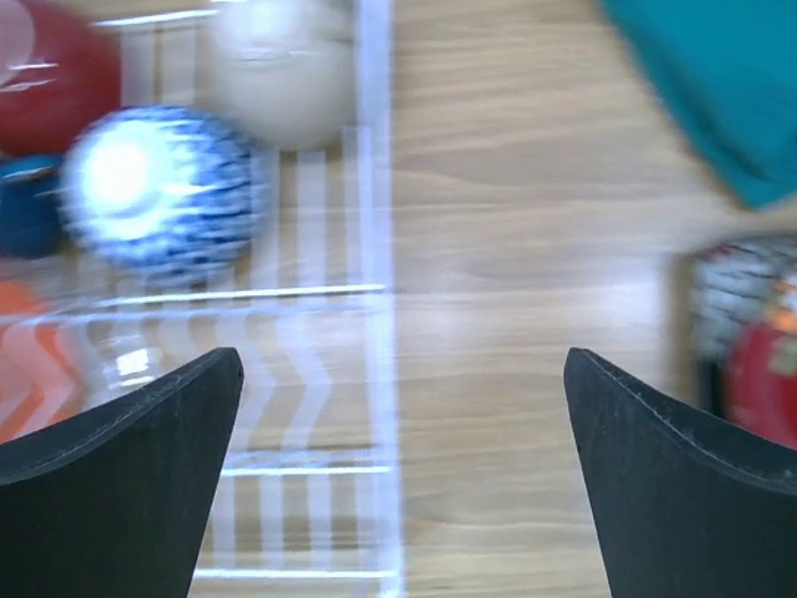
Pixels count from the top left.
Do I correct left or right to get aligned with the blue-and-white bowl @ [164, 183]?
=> Left.
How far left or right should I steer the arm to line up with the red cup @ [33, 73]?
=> Left: 8.7 inches.
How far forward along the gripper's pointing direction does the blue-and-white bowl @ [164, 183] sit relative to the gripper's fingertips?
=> ~6.6 inches.
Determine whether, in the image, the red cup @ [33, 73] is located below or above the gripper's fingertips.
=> Above.
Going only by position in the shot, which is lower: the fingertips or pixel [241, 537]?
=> Pixel [241, 537].
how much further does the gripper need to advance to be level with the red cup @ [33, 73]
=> ~9.0 inches.
